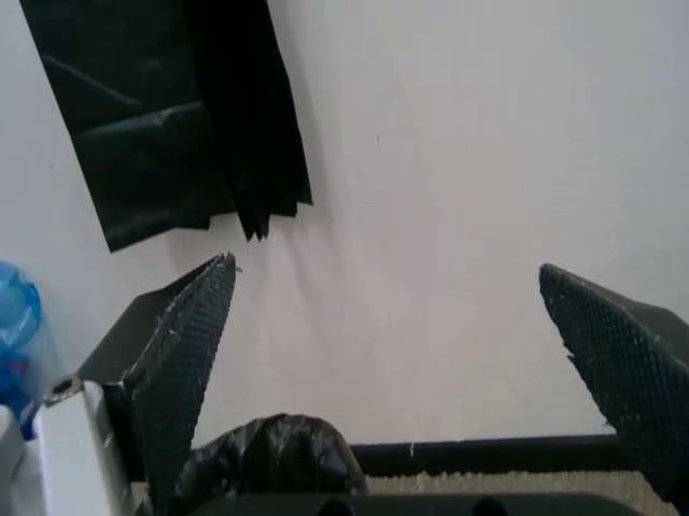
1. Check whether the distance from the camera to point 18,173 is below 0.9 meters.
yep
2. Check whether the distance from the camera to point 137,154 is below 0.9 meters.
yep
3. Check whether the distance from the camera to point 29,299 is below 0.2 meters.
nope
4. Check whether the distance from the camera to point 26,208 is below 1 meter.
yep
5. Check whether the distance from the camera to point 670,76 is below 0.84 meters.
yep
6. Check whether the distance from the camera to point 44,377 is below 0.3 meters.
nope
